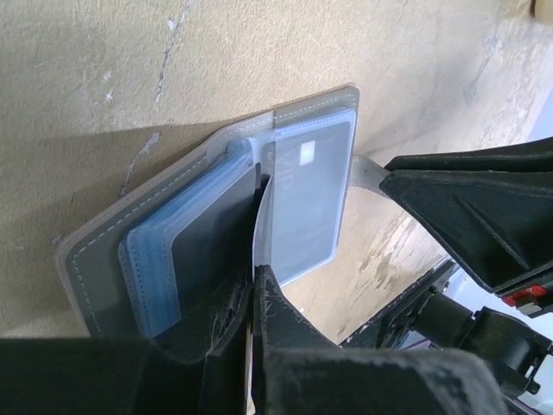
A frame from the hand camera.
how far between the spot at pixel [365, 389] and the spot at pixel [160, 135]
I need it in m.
0.11
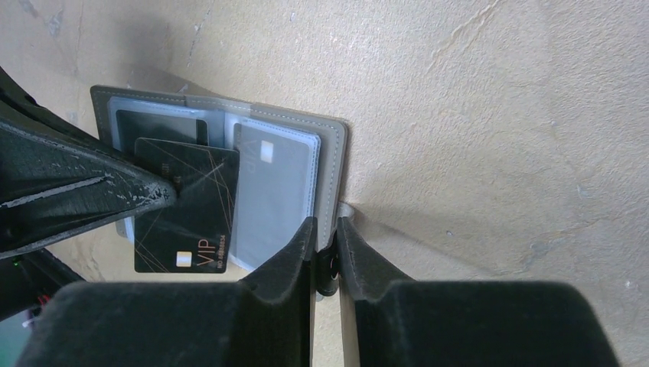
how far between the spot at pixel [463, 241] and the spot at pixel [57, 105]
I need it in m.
0.32
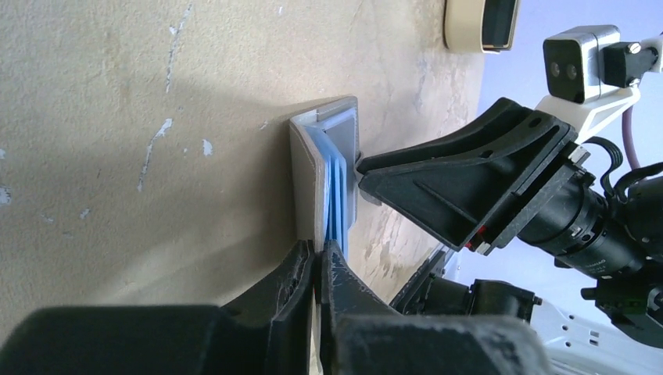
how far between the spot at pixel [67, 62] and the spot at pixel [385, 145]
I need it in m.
0.25
